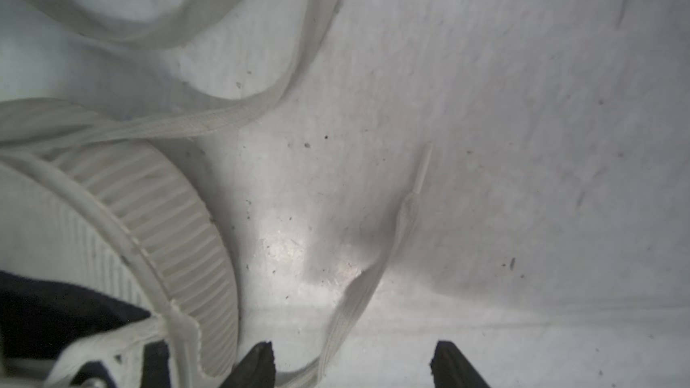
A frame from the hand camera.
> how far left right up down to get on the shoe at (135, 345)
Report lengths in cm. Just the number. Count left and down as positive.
7.1, -1.1
